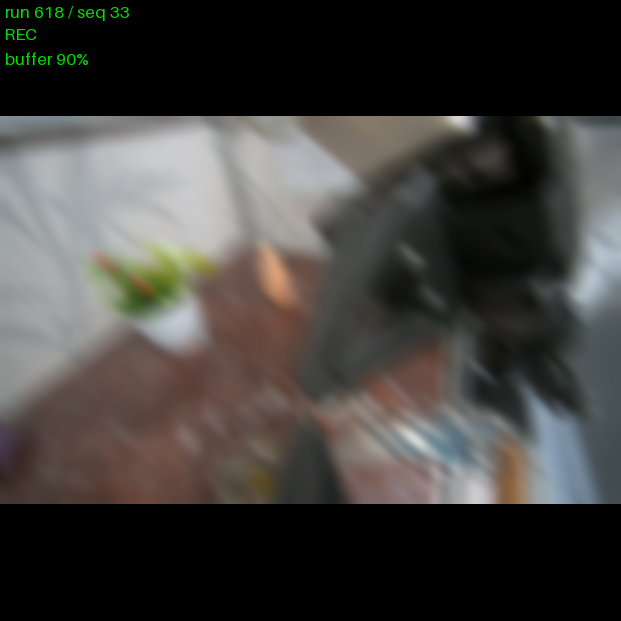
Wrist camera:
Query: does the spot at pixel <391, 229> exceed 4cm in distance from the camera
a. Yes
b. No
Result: a.
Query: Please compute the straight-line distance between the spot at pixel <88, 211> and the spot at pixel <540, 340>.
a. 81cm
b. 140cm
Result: a.
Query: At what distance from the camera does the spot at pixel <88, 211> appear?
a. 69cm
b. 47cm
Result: b.
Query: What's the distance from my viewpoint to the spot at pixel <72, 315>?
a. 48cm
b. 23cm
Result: a.
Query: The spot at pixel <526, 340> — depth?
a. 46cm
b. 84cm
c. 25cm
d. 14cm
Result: c.
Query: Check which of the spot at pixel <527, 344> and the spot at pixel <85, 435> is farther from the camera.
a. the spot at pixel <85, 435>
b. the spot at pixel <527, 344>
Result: a.
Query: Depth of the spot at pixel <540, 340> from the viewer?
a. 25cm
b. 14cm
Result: a.
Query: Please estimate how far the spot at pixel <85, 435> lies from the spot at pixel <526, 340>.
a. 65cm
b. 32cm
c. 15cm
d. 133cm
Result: a.
